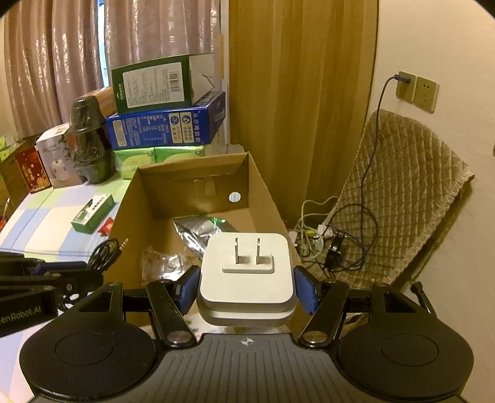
Find the true width of the white charger. Measure in centimeters. Leave out the unit.

5.0

Can you see whether the white charger or the green medicine box at (88, 219) is farther from the camera?

green medicine box

How far does the camera sit from the brown cardboard box at (162, 192)? Measure in centimeters. Leave out the unit.

42.4

